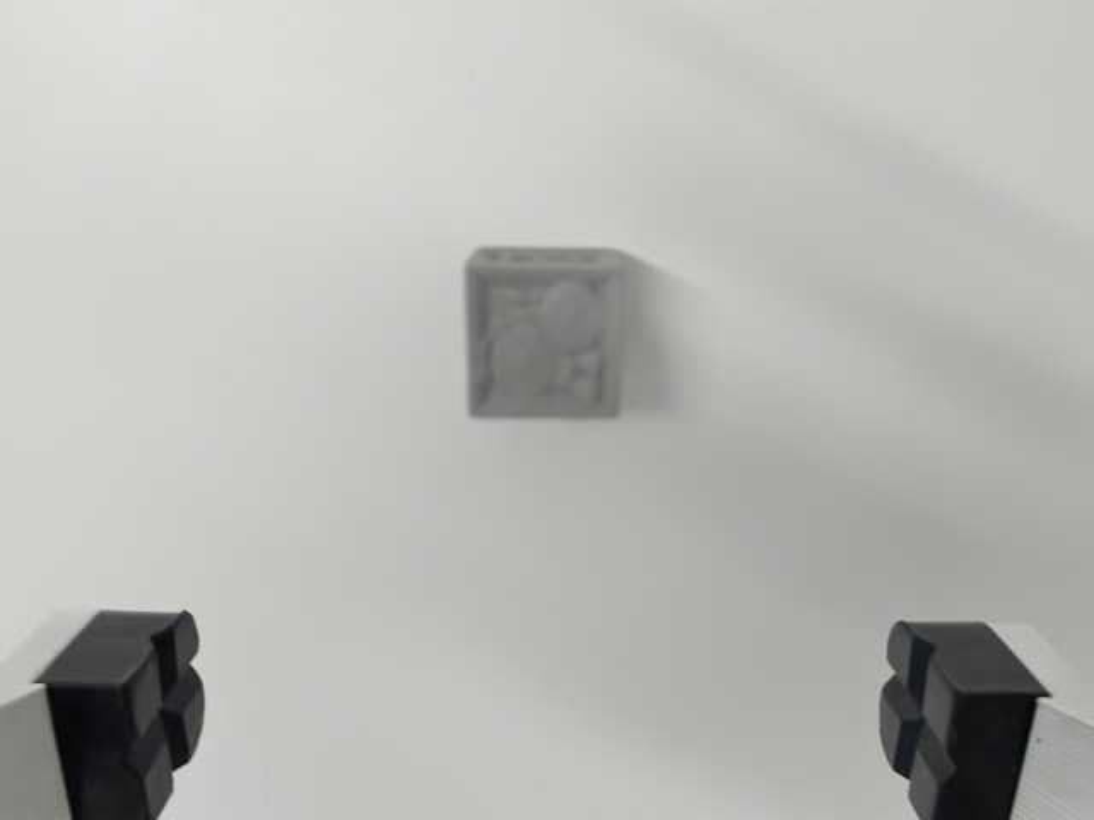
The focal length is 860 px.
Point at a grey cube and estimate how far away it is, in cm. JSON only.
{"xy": [544, 306], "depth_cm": 29.3}
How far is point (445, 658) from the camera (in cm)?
38.2
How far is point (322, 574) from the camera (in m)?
0.372
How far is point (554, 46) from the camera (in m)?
0.315
